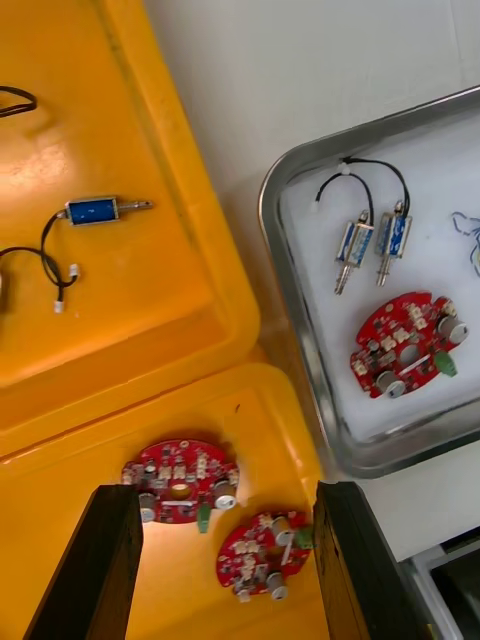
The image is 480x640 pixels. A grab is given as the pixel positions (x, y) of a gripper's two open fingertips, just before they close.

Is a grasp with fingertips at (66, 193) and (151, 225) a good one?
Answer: No

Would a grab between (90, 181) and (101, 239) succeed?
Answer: Yes

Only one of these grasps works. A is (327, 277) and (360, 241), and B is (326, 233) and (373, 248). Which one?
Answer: B

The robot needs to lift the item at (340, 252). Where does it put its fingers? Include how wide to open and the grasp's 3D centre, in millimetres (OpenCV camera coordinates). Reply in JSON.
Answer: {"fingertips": [[321, 254], [365, 265]], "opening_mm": 35, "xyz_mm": [82, -37, 284]}

